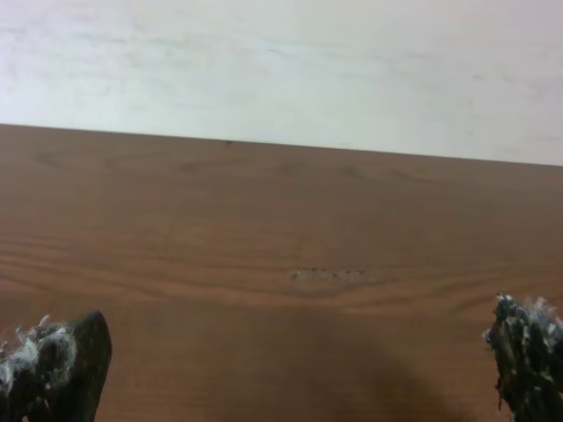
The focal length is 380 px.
- Which sits further from the lens, the surface at [205, 297] or the surface at [107, 92]? Answer in a sentence.
- I think the surface at [107, 92].
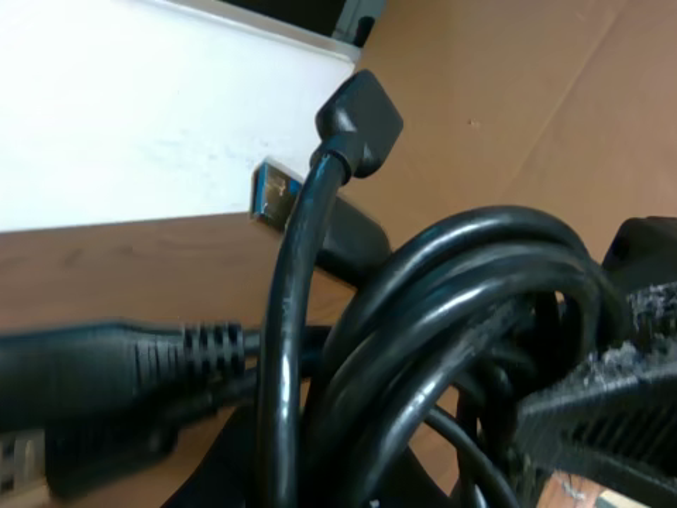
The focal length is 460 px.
- Which sits further from the lens, the surface at [344, 330] or the surface at [303, 146]? Answer in a sentence.
- I think the surface at [303, 146].
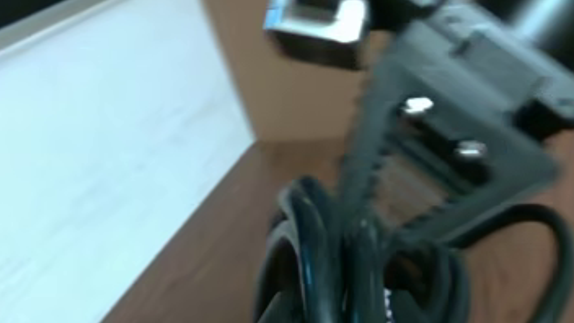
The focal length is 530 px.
- Which sits further from the lens, the surface at [103, 309] or the surface at [521, 66]? Answer in a sentence.
- I think the surface at [103, 309].
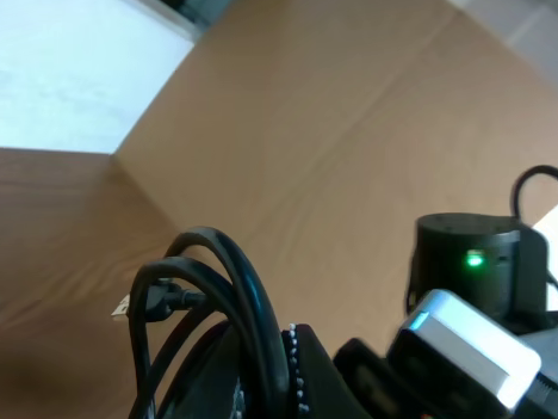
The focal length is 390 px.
- Which sits further from the lens, the surface at [363, 219] or the surface at [556, 71]? Answer in a sentence.
- I think the surface at [556, 71].
